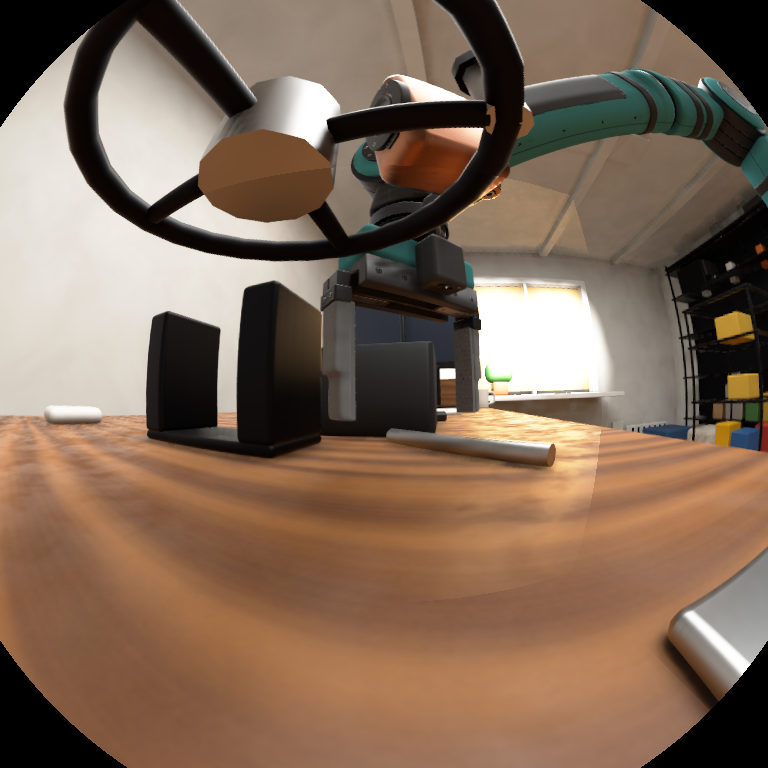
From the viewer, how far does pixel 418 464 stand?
0.641ft

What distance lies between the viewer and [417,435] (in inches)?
10.29

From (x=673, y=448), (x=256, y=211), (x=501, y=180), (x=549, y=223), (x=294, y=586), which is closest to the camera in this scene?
(x=294, y=586)

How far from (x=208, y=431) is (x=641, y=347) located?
440.9 cm

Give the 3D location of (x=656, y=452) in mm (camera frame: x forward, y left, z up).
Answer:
(135, -208, -52)

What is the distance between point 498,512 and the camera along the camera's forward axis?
0.098 m

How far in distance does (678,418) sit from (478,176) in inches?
189.25

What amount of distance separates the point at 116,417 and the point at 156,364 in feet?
1.585

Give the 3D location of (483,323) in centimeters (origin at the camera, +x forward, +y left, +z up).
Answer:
(301.7, -114.6, 69.7)

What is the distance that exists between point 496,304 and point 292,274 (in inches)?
89.03

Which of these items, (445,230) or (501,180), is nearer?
(501,180)

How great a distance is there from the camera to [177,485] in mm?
116

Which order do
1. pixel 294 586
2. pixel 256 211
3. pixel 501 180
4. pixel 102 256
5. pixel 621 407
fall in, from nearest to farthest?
pixel 294 586 → pixel 256 211 → pixel 501 180 → pixel 102 256 → pixel 621 407

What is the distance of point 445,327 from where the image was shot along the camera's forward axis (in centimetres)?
162.8

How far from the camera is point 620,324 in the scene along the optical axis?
2.701 meters

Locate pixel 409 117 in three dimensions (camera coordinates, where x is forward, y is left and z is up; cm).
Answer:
(5.3, -0.7, 7.6)

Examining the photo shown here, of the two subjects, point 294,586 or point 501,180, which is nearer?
point 294,586

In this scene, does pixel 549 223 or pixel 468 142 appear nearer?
pixel 468 142

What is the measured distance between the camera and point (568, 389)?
2763 mm

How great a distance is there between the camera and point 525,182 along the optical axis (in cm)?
177.7

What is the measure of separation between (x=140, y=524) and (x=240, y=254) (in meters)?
0.136

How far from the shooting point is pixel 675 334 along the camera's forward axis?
7.792ft

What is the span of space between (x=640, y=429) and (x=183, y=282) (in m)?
4.676
